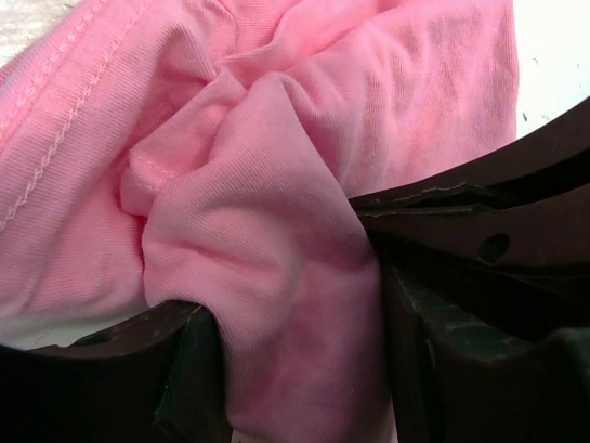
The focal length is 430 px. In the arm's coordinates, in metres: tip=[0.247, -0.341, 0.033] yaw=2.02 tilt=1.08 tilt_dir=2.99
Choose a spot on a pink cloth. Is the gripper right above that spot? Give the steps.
Pink cloth: at (189, 132)
Where the gripper would land: (316, 266)
Gap right in the image ≈ -0.047 m
Gap up in the image ≈ 0.041 m
Image right, in the arm's axes = (cos(yaw), sin(yaw)) = (cos(2.02), sin(2.02)) = (-0.434, 0.901)
Image up, in the arm's axes = (-sin(yaw), cos(yaw)) = (-0.901, -0.434)
Move = gap right × image right + gap up × image up = -0.047 × (-0.434, 0.901) + 0.041 × (-0.901, -0.434) = (-0.017, -0.060) m
New position = tip + move = (0.247, -0.341) + (-0.017, -0.060) = (0.230, -0.401) m
Length of the move = √((-0.017)² + (-0.060)²) = 0.062 m
Lined up (within 0.02 m)? 0.062 ≥ 0.02, so no
